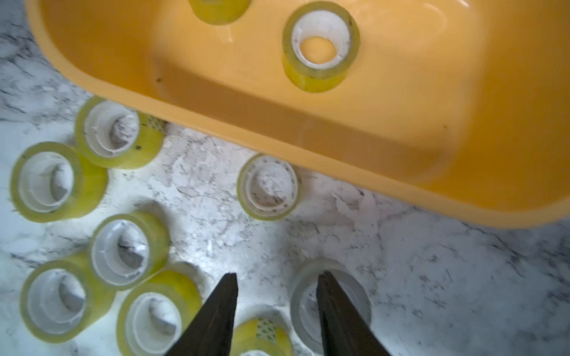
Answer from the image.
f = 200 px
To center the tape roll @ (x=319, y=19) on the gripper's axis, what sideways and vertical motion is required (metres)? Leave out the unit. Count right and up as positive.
0.025, 0.114
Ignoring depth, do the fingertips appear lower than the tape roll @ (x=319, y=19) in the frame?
yes
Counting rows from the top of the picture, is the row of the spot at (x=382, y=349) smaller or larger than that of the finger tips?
larger
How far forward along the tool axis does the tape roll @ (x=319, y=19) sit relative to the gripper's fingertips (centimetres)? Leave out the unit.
9.5
